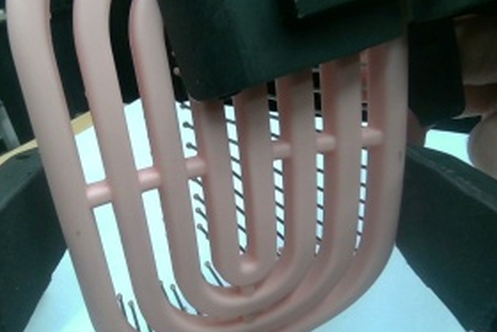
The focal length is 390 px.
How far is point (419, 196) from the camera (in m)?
0.083
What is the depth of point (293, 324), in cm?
8.4
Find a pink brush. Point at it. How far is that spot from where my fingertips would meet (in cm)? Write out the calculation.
Where the fingertips would meet: pixel (227, 173), depth ≈ 10.8 cm
Pink brush: pixel (291, 270), depth ≈ 7.7 cm
Ahead = object depth − fingertip depth = 7.7 − 10.8 = -3.1 cm
Right of the fingertips ≈ 1.2 cm
Down from the fingertips ≈ 2.1 cm
Straight-line distance = √(ahead² + right² + down²) = √((-3.1)² + 1.2² + 2.1²) = 3.9 cm
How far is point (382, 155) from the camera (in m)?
0.076
